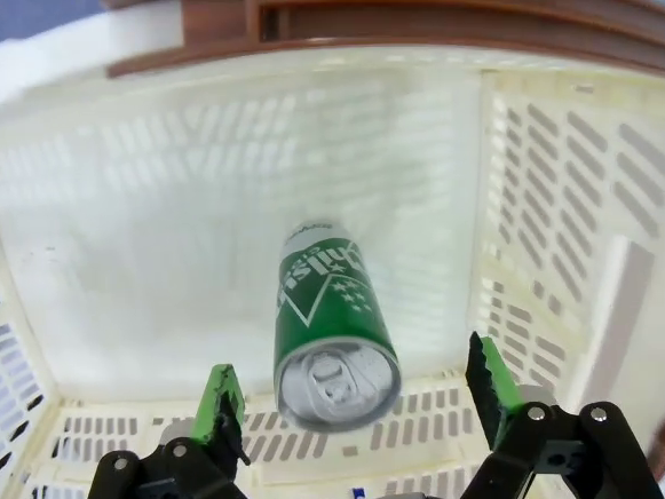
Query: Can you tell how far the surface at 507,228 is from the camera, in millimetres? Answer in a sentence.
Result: Measured from the camera, the surface at 507,228 is 241 millimetres away.
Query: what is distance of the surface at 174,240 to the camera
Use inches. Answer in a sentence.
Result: In this image, the depth of the surface at 174,240 is roughly 10.4 inches.
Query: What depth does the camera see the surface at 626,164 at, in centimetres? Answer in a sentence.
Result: In camera coordinates, the surface at 626,164 has a depth of 12.6 centimetres.
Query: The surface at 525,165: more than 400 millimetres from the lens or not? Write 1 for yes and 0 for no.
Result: 0
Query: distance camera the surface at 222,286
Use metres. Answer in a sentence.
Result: The surface at 222,286 sits 0.279 metres from the camera.
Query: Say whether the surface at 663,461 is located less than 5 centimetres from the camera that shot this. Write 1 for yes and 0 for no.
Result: 0
